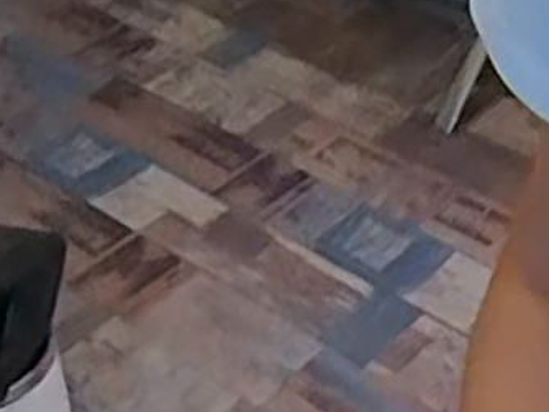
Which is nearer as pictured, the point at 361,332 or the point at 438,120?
the point at 361,332

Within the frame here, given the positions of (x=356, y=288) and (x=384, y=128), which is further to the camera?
(x=384, y=128)

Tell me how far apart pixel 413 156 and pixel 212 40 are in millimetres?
747

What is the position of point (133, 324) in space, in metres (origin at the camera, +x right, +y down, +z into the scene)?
(-0.247, 0.208, 1.881)

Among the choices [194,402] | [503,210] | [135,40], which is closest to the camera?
[194,402]

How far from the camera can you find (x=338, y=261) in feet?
6.65

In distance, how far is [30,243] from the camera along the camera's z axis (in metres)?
1.58

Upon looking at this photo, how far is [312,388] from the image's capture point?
1771mm

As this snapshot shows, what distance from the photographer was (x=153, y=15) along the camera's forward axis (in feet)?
9.50

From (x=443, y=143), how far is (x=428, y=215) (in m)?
0.24

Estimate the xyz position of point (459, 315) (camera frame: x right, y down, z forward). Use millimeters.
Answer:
(340, 201, 1910)

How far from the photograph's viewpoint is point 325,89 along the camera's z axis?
253.8cm

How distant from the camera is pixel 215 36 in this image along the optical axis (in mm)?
2814

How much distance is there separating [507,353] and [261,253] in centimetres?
166.0

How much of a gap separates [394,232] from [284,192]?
246 mm

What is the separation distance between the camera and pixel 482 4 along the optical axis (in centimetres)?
33.3

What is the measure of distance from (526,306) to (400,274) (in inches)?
63.04

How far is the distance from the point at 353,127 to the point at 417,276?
52.3 centimetres

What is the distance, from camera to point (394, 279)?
77.67 inches

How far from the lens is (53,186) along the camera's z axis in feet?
7.20

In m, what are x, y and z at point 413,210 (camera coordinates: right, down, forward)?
(0.288, 0.010, 2.168)

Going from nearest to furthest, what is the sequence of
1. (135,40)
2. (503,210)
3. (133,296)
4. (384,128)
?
(133,296)
(503,210)
(384,128)
(135,40)

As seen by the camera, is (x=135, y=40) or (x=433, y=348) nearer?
(x=433, y=348)
